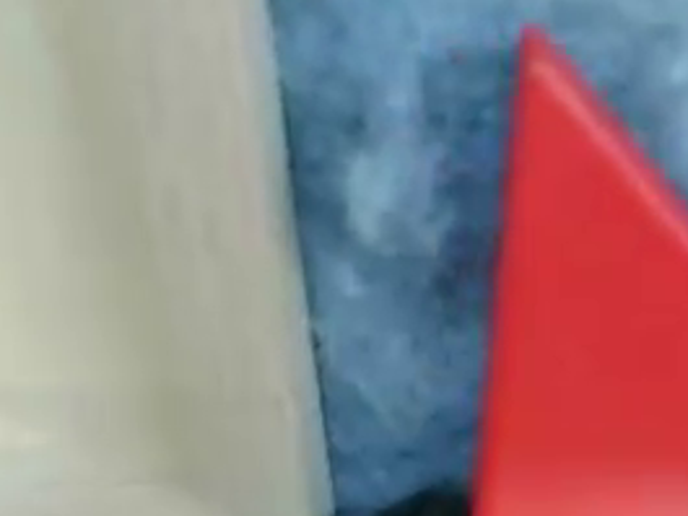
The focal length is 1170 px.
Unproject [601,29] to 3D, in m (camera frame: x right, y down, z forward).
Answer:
(0.020, -0.018, 0.092)

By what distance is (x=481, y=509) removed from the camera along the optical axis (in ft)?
0.347

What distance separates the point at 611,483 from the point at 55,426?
53 millimetres

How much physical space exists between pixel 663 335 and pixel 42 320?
0.182 feet

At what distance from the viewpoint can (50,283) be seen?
110 mm

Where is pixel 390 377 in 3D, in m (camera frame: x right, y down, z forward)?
(0.004, 0.011, 0.111)

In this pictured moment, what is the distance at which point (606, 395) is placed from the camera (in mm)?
99

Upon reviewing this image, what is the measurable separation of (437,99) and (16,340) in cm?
4.5

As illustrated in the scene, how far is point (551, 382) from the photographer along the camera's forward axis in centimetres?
10.0

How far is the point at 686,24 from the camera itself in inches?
3.57

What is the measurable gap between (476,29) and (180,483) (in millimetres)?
50

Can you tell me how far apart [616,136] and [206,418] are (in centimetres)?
4.7

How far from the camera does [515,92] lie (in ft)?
0.312

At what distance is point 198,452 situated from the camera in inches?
4.43

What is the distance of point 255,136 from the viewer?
0.327 ft

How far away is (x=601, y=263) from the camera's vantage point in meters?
0.095

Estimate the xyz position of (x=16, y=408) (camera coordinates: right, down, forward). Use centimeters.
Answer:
(-3.0, 1.4, 11.7)

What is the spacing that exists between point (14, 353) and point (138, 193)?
21 millimetres
